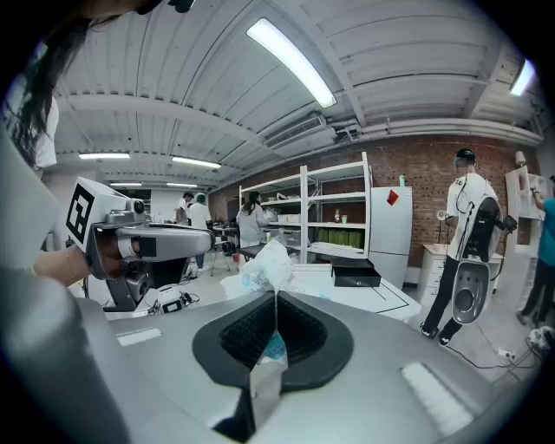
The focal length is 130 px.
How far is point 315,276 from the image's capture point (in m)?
0.74

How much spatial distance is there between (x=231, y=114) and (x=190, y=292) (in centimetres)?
310.4

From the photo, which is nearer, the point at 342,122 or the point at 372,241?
the point at 372,241

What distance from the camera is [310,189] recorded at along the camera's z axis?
2.84 meters

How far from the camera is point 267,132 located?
2465mm

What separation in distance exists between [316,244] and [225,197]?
4.59m

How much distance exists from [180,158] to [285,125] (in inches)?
95.56

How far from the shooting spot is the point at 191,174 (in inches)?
184.37

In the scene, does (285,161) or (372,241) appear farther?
(285,161)

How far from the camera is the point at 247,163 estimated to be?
415.9cm

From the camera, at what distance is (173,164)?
3423 mm

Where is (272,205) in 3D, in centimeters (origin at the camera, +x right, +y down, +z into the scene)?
(-9.6, -43.3, 307.6)

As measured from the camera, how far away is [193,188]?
5417mm

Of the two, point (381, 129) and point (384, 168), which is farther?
point (384, 168)

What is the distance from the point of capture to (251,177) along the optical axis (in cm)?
440.6

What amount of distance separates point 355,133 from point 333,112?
0.58 meters

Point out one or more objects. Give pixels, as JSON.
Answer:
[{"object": "crumpled wrapper", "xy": [264, 267]}]

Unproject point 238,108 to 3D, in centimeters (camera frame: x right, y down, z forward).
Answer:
(-63.5, -192.4, 173.2)
